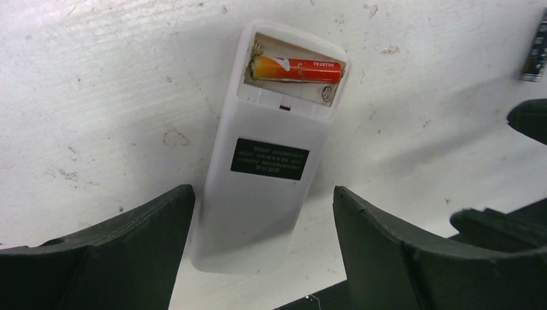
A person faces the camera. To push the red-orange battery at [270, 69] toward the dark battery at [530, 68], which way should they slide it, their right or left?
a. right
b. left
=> b.
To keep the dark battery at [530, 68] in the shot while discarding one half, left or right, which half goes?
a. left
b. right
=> a.
